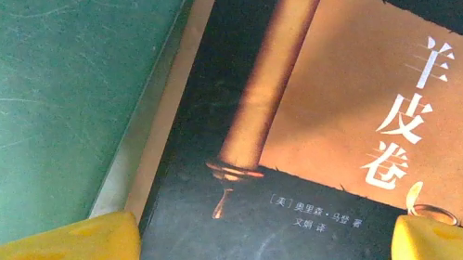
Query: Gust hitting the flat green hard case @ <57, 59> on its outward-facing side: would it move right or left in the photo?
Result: right
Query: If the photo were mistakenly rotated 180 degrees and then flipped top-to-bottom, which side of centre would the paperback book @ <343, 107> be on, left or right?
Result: left
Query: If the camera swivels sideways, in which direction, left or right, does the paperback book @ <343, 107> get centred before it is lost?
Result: right
